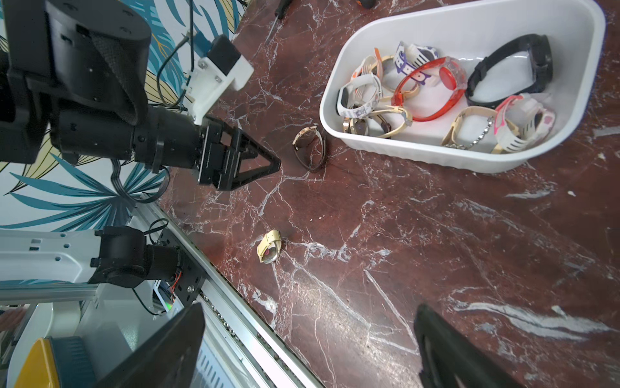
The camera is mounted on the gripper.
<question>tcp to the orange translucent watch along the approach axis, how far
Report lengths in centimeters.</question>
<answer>21.8</answer>
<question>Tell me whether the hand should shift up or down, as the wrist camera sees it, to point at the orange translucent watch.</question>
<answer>up</answer>
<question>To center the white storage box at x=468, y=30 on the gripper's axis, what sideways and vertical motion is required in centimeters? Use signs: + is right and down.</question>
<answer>(19.1, -13.1)</answer>
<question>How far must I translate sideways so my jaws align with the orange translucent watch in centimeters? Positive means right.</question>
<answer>16.9</answer>
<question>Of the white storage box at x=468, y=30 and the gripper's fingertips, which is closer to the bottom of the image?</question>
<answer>the gripper's fingertips</answer>
